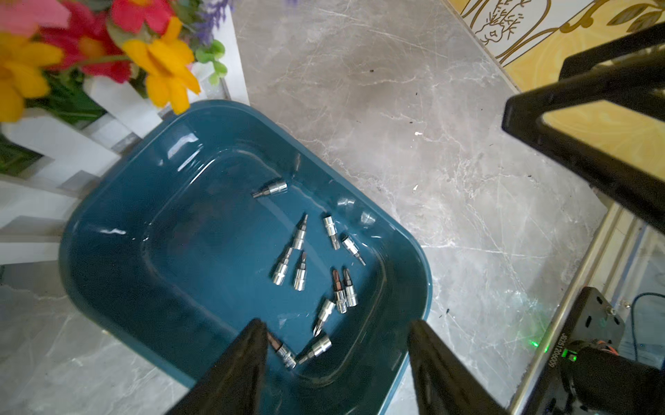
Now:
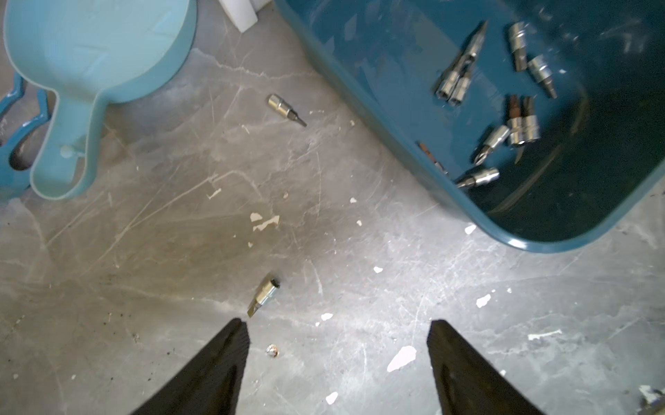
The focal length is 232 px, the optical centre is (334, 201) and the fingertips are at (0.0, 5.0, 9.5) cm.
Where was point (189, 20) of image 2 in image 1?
out of view
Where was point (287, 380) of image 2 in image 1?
out of view
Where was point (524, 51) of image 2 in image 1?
[336, 236]
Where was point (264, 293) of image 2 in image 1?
out of view
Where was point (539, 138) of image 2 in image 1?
[357, 304]
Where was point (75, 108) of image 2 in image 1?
out of view
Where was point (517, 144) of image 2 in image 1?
[342, 312]
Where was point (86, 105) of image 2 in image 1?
out of view
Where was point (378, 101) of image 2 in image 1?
[218, 291]
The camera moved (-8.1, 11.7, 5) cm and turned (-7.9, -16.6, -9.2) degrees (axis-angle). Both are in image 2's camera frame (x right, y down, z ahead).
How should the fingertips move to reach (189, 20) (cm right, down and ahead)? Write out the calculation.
In image 1: out of view, so can't triangulate
Depth by eye ≈ 18.6 cm
Right of the camera ≈ -11.7 cm
Down from the camera ≈ -13.7 cm
Offset = (right, down, depth) - fingertips = (-11.7, -13.7, 18.6) - (0.0, 5.0, 9.5) = (-11.7, -18.7, 9.1) cm
Between the fingers? no
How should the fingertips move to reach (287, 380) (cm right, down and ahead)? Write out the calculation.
In image 1: out of view, so can't triangulate
Depth by eye ≈ 18.7 cm
Right of the camera ≈ -3.7 cm
Down from the camera ≈ 13.5 cm
Offset = (right, down, depth) - fingertips = (-3.7, 13.5, 18.7) - (0.0, 5.0, 9.5) = (-3.7, 8.5, 9.2) cm
Between the fingers? no
